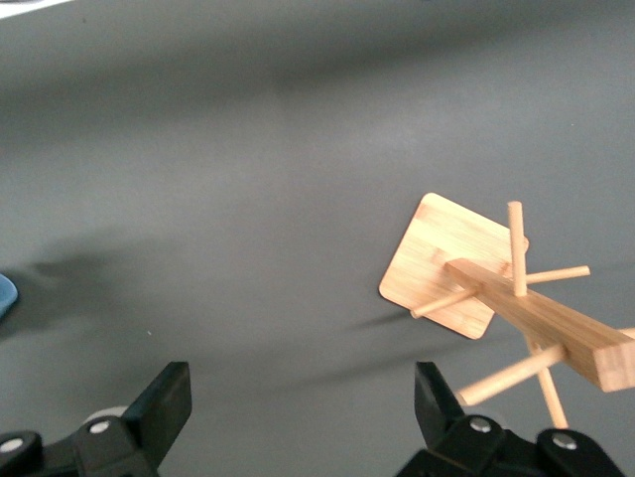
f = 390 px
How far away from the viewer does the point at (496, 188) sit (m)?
~0.538 m.
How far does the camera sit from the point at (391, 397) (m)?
~0.567 m.
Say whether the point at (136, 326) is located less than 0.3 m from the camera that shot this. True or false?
False.
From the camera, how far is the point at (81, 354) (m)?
~0.594 m.
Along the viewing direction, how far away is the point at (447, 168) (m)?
~0.540 m.
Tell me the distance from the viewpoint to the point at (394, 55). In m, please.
~0.535 m.
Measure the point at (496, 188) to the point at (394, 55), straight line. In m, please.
~0.235 m.
